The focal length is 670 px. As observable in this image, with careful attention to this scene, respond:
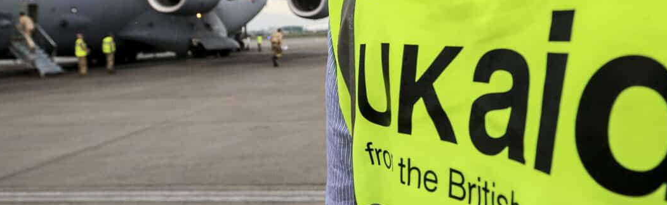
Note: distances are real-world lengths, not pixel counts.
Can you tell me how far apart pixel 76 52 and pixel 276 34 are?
4627mm

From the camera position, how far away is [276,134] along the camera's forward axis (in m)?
6.38

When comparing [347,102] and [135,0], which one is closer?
[347,102]

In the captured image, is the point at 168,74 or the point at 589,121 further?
the point at 168,74

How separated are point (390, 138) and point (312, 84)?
10.1 metres

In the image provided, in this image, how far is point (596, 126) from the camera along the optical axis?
28.5 inches

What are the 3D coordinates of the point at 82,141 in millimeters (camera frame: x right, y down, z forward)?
(-2442, 379, 6459)

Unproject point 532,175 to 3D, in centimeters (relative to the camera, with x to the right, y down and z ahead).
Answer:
(24, 9, 80)

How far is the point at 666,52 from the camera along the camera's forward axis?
657mm

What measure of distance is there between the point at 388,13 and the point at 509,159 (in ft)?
1.01

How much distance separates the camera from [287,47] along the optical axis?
31784mm

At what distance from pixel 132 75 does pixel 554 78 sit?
585 inches

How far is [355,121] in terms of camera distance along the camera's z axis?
1122 millimetres

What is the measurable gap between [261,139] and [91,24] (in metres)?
10.6

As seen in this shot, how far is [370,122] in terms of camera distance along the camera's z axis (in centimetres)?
108

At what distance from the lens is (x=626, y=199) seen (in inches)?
27.7

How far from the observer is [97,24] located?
609 inches

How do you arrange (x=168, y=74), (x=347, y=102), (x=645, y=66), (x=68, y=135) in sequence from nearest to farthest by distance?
1. (x=645, y=66)
2. (x=347, y=102)
3. (x=68, y=135)
4. (x=168, y=74)

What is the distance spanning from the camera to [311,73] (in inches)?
538

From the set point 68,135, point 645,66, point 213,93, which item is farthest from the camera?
point 213,93

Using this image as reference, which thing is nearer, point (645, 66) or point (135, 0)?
point (645, 66)

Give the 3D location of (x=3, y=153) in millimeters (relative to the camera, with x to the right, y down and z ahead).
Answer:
(-2998, 464, 6036)

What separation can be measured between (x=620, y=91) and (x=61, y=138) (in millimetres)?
6745
